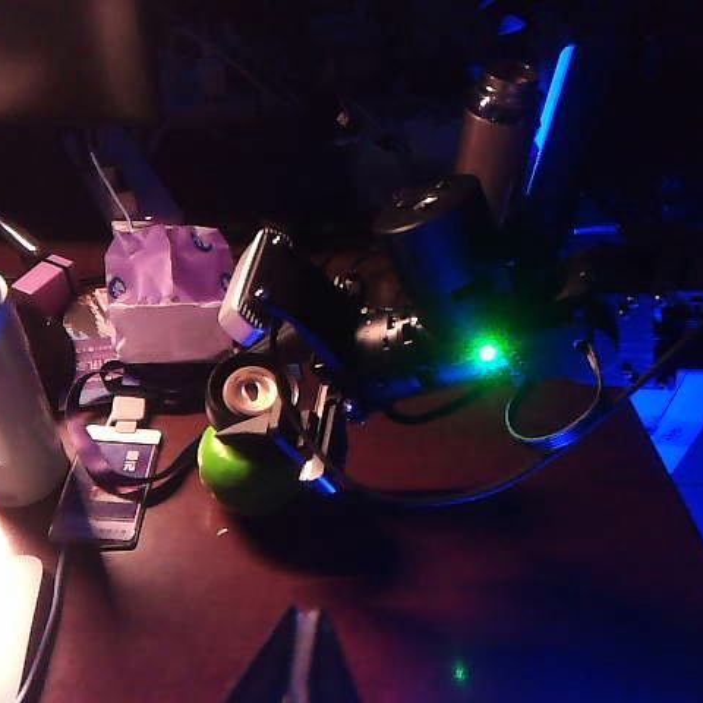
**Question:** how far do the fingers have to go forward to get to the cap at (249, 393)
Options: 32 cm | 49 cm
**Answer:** 32 cm

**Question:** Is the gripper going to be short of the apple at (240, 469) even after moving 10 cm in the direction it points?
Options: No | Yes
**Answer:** Yes

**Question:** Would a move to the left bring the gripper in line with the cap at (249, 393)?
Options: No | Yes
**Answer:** Yes

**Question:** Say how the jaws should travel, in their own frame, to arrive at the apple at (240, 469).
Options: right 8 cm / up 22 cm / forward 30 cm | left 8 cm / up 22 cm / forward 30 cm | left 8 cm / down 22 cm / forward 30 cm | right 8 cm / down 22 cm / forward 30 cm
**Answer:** left 8 cm / down 22 cm / forward 30 cm

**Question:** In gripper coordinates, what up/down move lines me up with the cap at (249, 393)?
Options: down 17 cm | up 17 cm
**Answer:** down 17 cm

